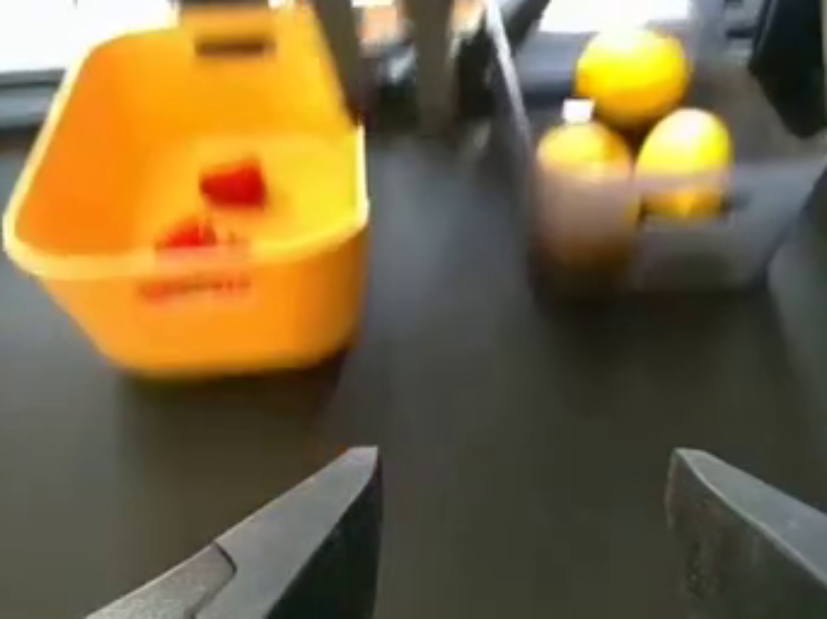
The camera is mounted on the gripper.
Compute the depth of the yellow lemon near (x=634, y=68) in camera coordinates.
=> I'd estimate 44.1 centimeters.
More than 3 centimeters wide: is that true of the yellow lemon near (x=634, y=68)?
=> yes
